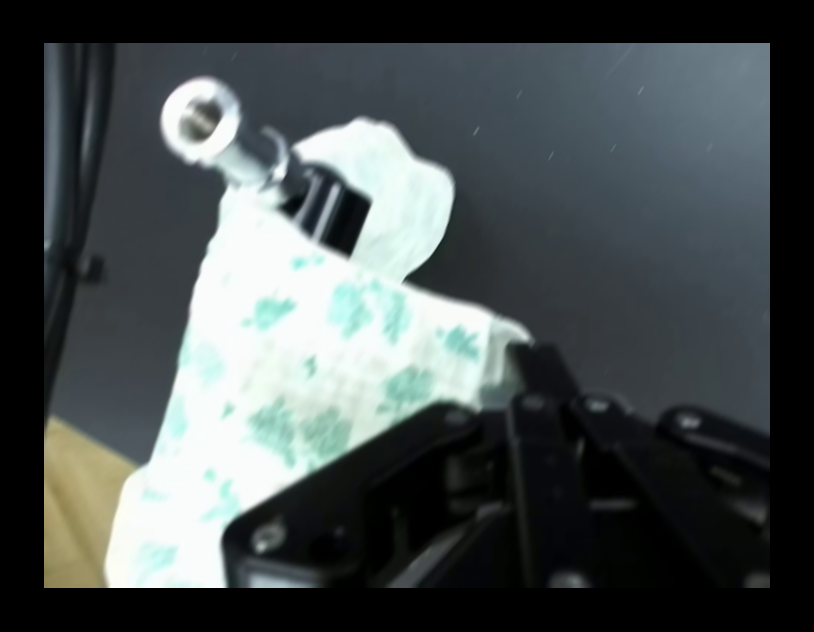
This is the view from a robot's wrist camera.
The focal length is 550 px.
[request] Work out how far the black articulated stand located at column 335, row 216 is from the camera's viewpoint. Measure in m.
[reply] 0.156 meters
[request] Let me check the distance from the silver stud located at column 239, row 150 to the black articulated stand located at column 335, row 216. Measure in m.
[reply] 0.045 meters
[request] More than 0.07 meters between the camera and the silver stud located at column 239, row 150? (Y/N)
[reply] Y
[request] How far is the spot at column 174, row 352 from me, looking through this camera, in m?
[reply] 0.410 meters
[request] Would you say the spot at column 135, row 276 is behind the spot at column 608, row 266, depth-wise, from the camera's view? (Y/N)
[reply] Y
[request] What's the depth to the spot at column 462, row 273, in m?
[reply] 0.355 meters
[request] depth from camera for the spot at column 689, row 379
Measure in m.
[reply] 0.346 meters
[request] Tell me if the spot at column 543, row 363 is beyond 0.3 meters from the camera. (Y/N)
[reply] N
